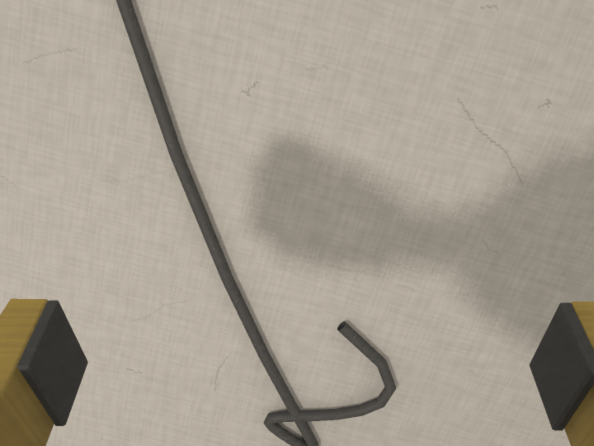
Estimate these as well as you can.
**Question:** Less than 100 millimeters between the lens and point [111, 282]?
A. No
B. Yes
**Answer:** A

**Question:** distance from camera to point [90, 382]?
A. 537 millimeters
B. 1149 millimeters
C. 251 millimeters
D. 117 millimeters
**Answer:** C

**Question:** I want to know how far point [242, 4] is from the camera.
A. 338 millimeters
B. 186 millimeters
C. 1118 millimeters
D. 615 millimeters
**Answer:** B

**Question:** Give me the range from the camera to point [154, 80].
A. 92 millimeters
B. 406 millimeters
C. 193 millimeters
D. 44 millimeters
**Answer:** C

